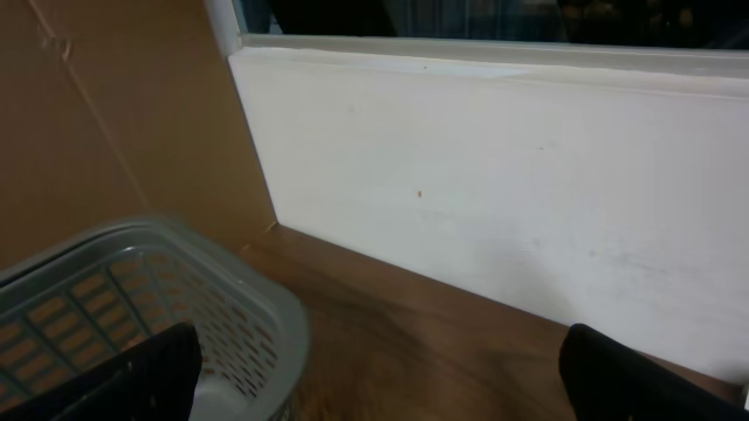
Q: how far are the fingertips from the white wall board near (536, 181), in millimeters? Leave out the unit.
427

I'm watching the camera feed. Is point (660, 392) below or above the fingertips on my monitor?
below

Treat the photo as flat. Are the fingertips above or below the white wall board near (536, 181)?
below

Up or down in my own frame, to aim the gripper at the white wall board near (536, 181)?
down

